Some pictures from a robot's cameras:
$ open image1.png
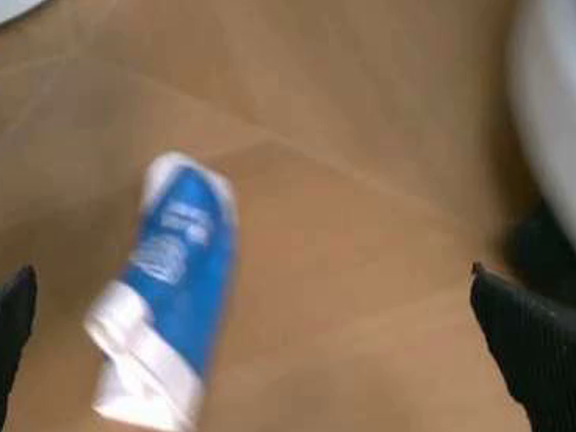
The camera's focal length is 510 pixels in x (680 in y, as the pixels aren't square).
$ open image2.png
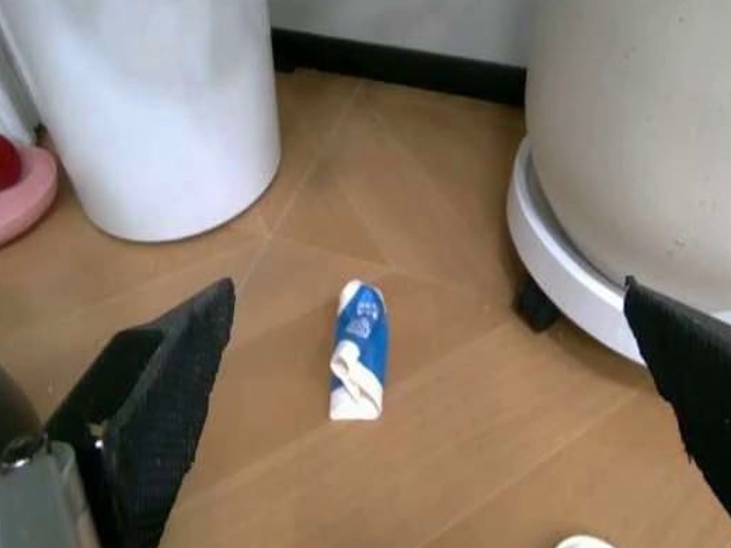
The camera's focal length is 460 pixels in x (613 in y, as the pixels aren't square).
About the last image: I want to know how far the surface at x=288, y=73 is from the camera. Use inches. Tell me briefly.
About 41.0 inches from the camera.
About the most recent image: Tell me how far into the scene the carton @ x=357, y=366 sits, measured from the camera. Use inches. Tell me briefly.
Roughly 20.0 inches from the viewpoint.
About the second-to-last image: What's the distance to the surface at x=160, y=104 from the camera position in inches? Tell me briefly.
It's roughly 17.1 inches from the lens.
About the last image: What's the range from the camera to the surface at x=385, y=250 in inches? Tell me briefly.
About 27.3 inches from the camera.
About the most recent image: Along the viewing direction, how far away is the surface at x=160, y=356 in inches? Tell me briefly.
It's about 3.1 inches away.
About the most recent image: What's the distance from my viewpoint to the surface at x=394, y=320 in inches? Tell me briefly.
Roughly 24.1 inches.
